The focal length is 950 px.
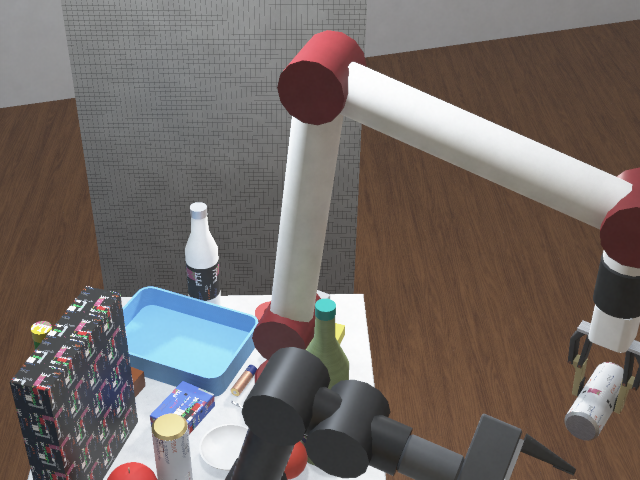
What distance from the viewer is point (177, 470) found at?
4.659 ft

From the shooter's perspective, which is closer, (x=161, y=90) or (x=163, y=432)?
(x=163, y=432)

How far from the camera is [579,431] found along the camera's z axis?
1396 mm

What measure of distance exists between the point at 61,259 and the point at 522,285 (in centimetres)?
164.4

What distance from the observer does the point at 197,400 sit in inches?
62.37

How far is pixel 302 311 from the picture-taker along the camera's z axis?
149.7cm

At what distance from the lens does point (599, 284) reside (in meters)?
1.30

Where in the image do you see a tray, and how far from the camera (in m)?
(187, 339), 1.745 m

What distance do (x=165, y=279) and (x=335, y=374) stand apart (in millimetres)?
882

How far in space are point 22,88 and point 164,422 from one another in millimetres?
3272

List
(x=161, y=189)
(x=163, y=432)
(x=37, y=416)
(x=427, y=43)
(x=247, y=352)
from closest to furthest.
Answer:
1. (x=37, y=416)
2. (x=163, y=432)
3. (x=247, y=352)
4. (x=161, y=189)
5. (x=427, y=43)

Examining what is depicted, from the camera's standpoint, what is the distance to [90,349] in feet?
4.45

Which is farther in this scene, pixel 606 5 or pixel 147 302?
pixel 606 5

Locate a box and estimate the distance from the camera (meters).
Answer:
(78, 392), 1.343 meters

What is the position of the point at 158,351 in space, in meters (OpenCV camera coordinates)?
(-0.291, 0.201, 1.717)

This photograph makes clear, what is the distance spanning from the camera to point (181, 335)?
1753 millimetres

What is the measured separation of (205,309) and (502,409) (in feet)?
4.52

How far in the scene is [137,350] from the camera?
1719mm

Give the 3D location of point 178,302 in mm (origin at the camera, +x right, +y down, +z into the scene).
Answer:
(-266, 118, 1793)
